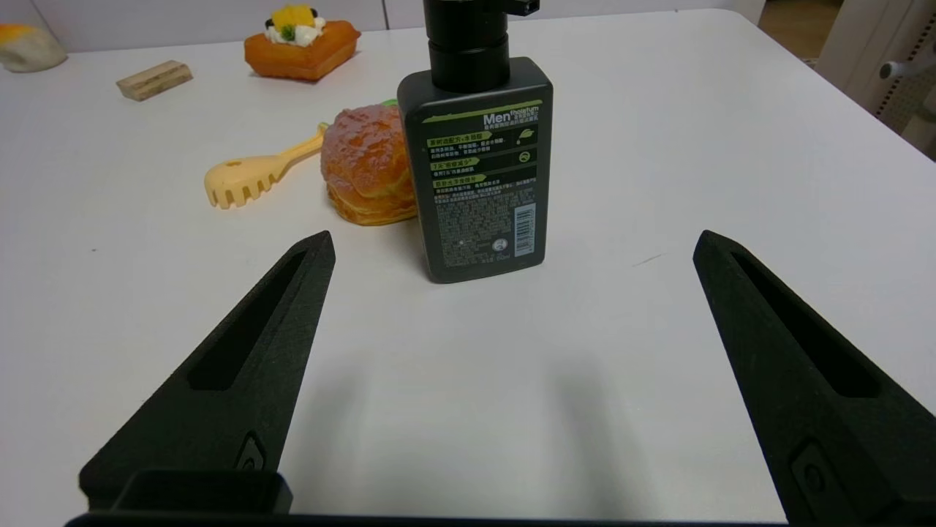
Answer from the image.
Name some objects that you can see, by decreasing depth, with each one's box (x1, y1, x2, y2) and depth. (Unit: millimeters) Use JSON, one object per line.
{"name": "small wooden block", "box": [116, 60, 193, 101], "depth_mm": 469}
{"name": "yellow plastic fork", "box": [205, 123, 328, 209], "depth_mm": 321}
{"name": "round bread bun", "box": [321, 105, 416, 225], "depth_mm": 269}
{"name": "black pump bottle", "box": [398, 0, 553, 283], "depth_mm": 202}

